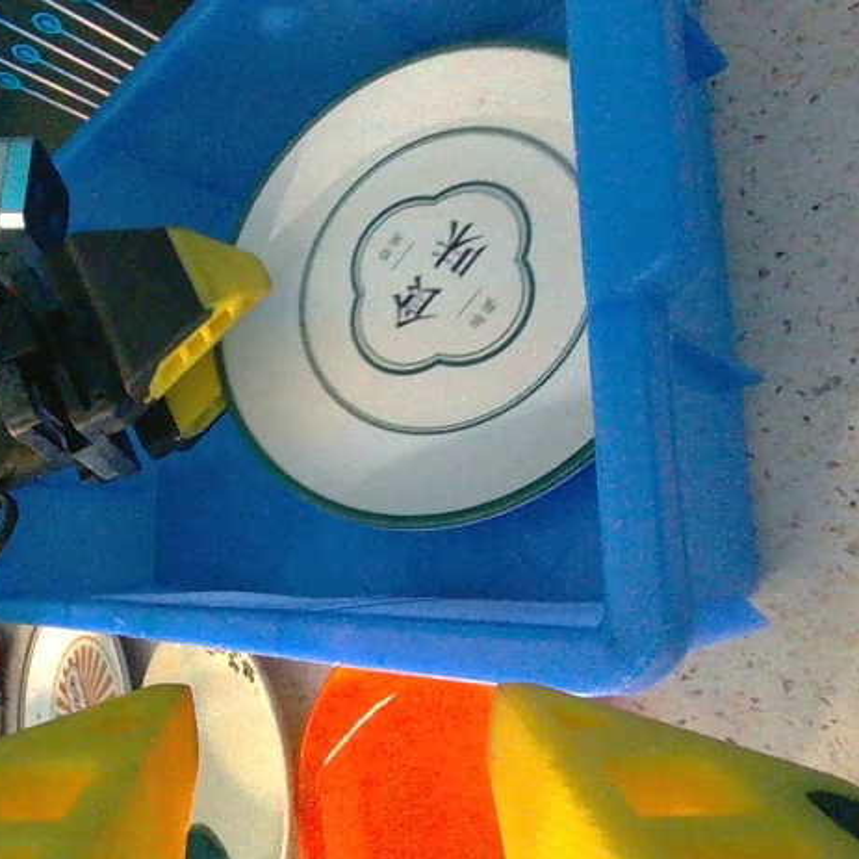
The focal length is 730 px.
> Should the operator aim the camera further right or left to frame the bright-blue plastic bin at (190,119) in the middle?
left
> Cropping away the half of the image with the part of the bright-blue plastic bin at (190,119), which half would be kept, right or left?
right
